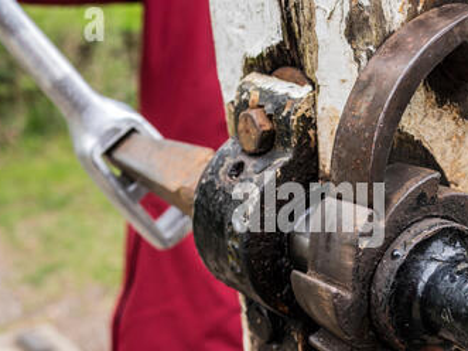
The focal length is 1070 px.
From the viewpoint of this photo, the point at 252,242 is 0.504 metres away.
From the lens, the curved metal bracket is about 0.450 metres away.
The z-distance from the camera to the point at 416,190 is 0.464 metres.
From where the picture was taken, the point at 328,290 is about 0.465 metres away.
